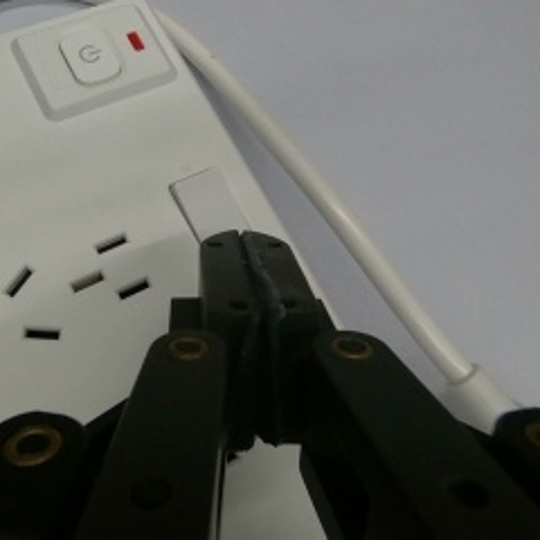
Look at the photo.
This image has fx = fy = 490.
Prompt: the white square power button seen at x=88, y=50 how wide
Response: 0.013 m

